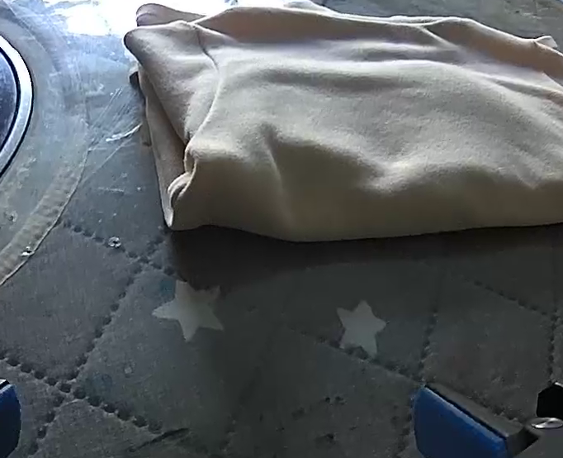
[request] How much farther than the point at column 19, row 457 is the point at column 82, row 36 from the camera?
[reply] 0.164 meters
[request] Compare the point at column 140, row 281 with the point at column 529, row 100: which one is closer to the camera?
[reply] the point at column 140, row 281
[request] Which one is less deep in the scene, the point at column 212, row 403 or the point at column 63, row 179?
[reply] the point at column 212, row 403
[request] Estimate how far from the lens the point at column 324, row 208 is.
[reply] 0.233 meters
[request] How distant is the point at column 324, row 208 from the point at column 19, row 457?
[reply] 0.140 meters
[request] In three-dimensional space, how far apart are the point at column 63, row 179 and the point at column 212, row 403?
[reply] 0.114 meters
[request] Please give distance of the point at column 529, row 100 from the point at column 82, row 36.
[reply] 0.249 meters
